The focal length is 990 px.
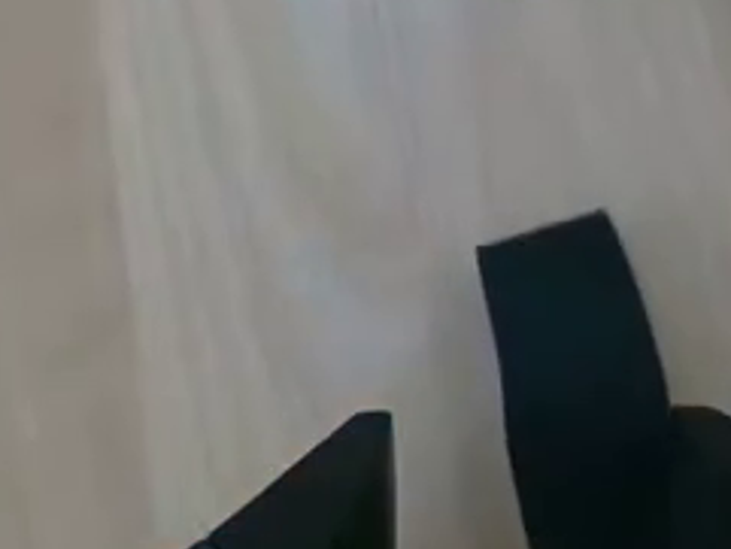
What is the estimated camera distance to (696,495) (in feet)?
0.315

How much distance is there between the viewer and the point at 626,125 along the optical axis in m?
0.137

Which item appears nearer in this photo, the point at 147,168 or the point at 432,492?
the point at 432,492

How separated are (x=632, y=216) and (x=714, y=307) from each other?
1.7cm

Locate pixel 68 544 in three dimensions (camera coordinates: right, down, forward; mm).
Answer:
(-44, 40, 150)

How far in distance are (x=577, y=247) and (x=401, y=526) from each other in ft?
0.149

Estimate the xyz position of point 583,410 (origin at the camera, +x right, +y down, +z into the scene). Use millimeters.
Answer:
(28, 17, 122)

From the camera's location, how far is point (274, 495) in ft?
0.274

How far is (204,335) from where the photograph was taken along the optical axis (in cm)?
15.0

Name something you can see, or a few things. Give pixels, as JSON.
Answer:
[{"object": "black band", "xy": [580, 441]}]

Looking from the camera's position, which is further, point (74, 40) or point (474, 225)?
point (74, 40)

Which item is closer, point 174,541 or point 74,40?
point 174,541

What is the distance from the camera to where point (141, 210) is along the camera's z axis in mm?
156

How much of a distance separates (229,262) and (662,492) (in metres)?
0.071

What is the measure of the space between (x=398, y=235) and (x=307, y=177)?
0.056 feet

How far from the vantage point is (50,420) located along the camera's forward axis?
6.07 inches

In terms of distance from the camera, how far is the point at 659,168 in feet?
0.441

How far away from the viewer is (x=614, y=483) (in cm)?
12.0
